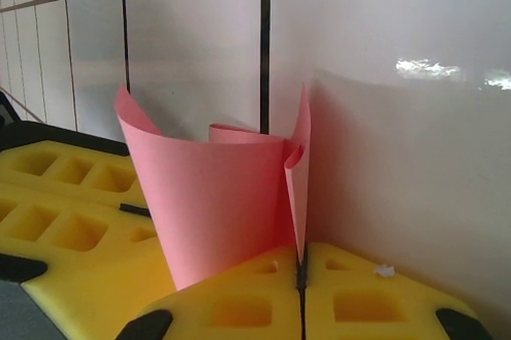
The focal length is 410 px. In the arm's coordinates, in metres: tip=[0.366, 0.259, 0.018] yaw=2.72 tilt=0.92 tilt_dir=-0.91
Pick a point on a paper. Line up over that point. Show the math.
Paper: at (226, 196)
Going straight down, the gripper lands at: (320, 260)
Gap right in the picture: about -0.005 m
Gap up in the picture: about 0.020 m
Picture right, in the arm's axes = (cos(yaw), sin(yaw)) = (cos(2.72), sin(2.72)) = (-0.912, 0.409)
Picture up, in the arm's axes = (-sin(yaw), cos(yaw)) = (-0.409, -0.912)
Move = gap right * picture right + gap up * picture up = -0.005 * (-0.912, 0.409) + 0.020 * (-0.409, -0.912) = (-0.004, -0.020) m
Target = tip + move = (0.366, 0.259) + (-0.004, -0.020) = (0.362, 0.239) m
Length of the move = sqrt((-0.004)^2 + (-0.020)^2) = 0.02040 m
Lined up before moving (within 0.02 m)? 0.02040 >= 0.02, so no
